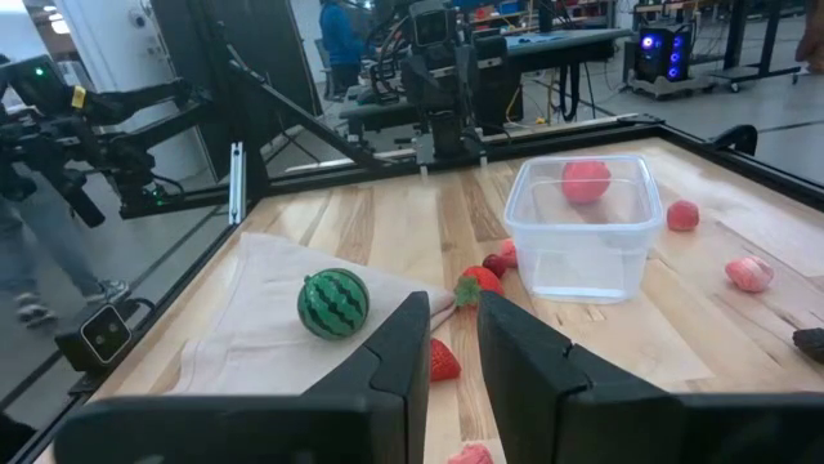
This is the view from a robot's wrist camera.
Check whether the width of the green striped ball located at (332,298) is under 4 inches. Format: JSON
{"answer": true}
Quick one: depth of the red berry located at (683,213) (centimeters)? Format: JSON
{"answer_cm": 44.8}
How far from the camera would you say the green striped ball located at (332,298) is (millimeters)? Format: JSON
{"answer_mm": 350}
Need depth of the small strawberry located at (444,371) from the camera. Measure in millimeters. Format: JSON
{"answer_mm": 312}
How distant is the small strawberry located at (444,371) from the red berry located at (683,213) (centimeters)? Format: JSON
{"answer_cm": 32.5}
